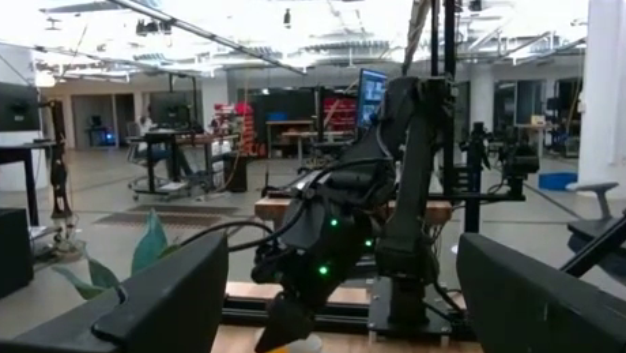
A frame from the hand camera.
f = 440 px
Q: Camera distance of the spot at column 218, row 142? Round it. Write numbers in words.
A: Five hundred forty-nine centimetres.
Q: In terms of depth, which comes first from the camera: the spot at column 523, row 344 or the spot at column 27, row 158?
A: The spot at column 523, row 344.
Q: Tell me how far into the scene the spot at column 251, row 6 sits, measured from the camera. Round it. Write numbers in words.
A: Five hundred thirty-nine centimetres.
